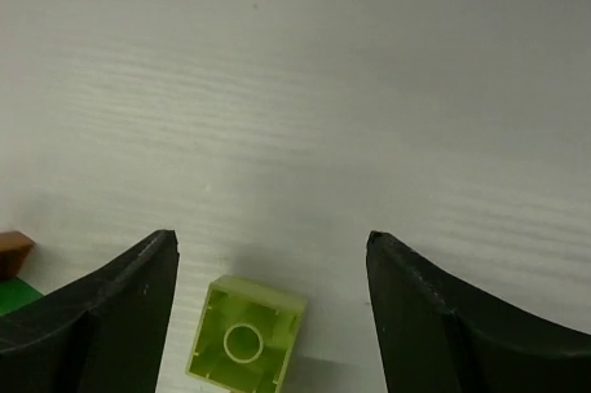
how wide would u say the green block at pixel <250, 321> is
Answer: About 0.031 meters
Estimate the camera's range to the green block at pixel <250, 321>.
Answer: About 0.165 meters
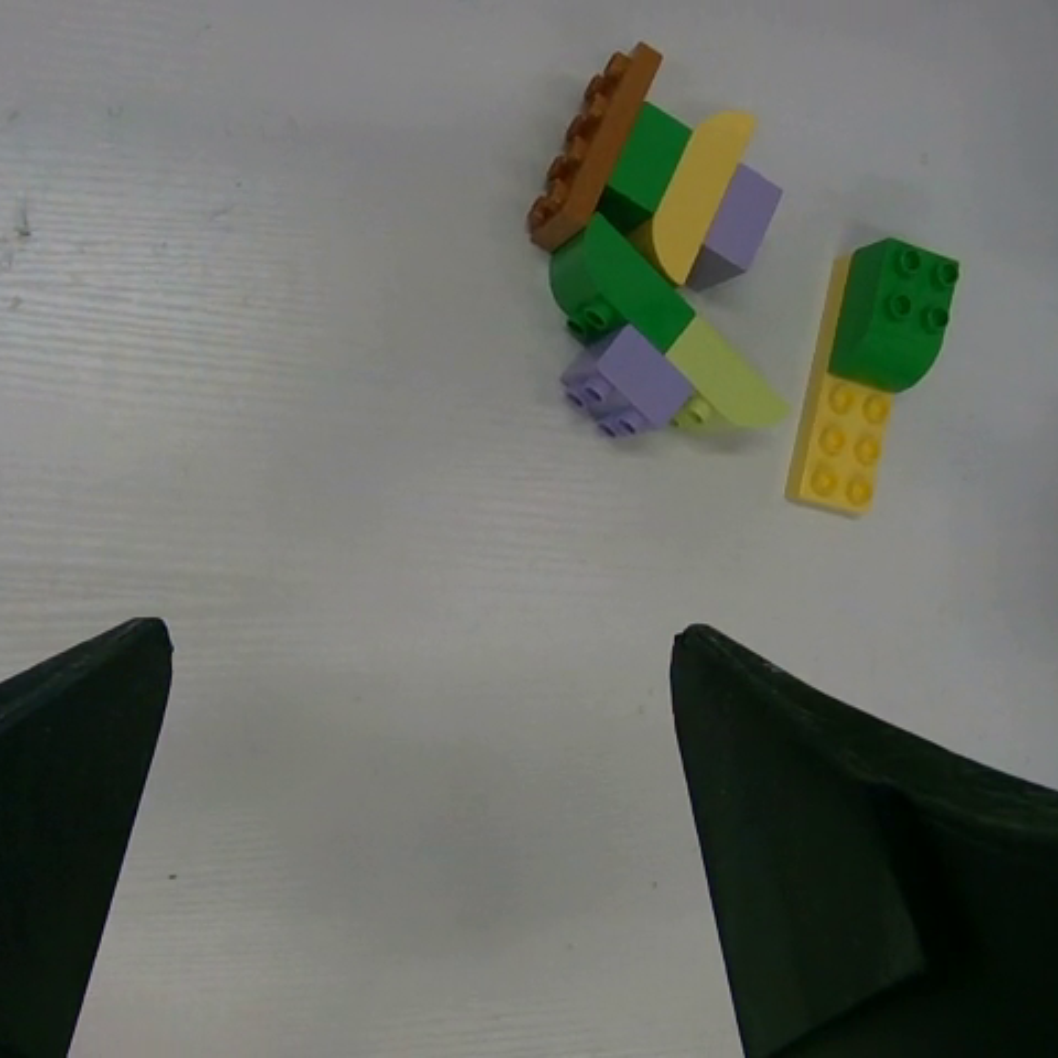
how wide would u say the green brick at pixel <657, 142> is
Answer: About 0.018 meters
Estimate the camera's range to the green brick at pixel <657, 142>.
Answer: About 0.276 meters
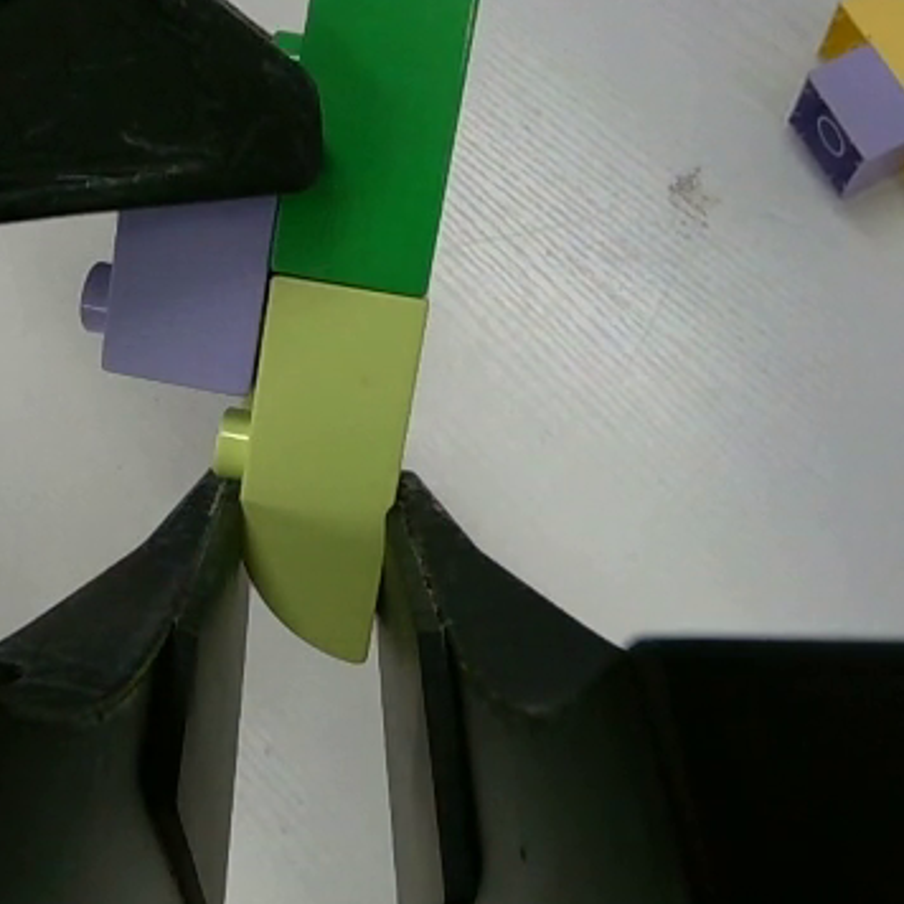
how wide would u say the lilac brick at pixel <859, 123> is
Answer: About 0.032 meters
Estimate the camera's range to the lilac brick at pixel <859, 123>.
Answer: About 0.279 meters
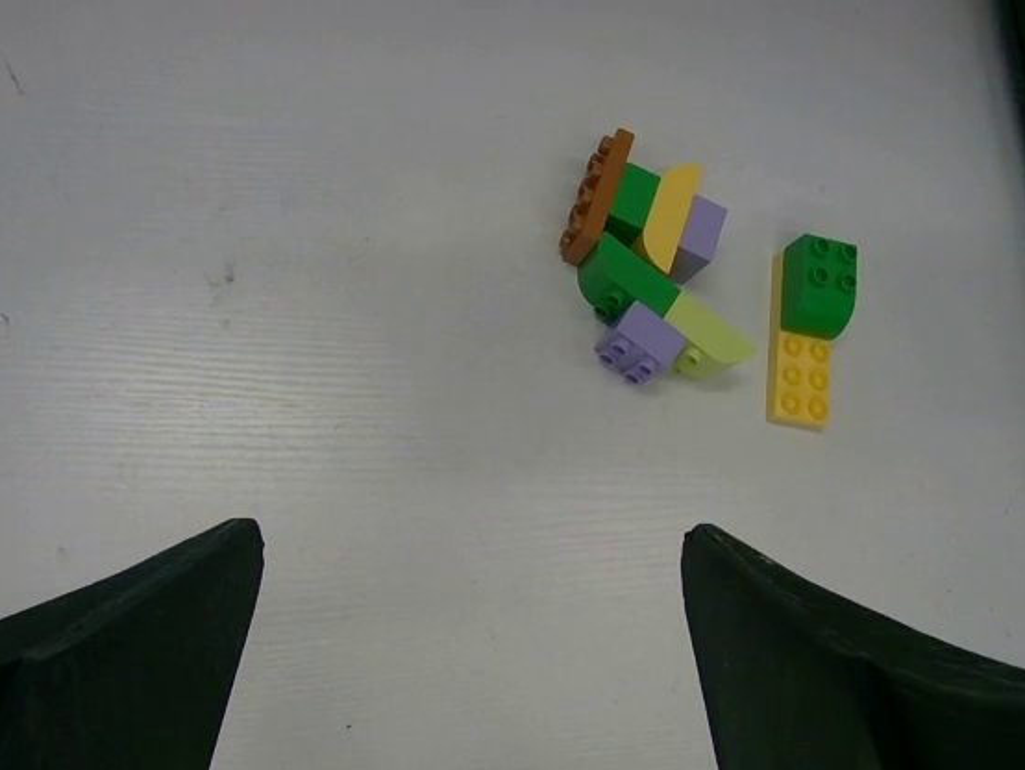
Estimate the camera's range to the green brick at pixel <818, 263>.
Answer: About 0.370 meters
